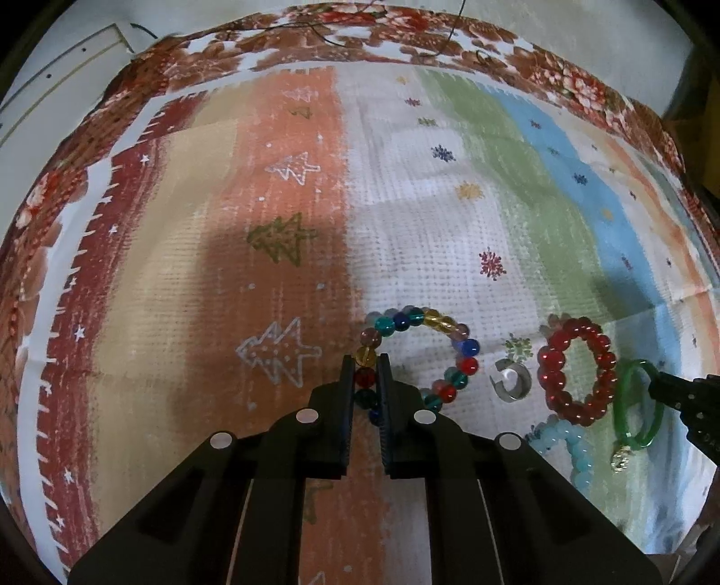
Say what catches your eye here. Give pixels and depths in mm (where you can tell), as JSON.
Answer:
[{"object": "small silver ring", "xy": [510, 382]}, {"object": "red bead bracelet", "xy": [578, 371]}, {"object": "cloth", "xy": [288, 279], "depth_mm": 148}, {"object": "pale blue bead bracelet", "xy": [573, 445]}]

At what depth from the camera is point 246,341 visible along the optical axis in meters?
0.131

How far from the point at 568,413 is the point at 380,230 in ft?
0.534

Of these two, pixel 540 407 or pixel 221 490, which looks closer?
pixel 221 490

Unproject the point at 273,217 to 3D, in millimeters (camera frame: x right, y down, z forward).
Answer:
(-58, -51, 165)

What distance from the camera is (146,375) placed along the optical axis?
0.115 meters

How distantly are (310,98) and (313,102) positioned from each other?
1.2 centimetres

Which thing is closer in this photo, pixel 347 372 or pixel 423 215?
pixel 347 372

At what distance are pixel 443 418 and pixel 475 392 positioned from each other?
2.46 inches

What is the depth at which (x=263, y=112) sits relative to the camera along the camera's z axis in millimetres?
228

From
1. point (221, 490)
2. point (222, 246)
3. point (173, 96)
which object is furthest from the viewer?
point (173, 96)

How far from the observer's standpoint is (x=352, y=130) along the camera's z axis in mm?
215

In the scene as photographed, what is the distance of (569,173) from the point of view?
236 mm

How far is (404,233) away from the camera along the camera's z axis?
0.167 meters

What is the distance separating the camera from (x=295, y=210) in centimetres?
16.9

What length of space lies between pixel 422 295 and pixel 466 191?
0.101 m

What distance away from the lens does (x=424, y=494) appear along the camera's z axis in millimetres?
104

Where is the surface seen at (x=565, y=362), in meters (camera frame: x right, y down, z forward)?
(0.127, 0.041, 0.138)
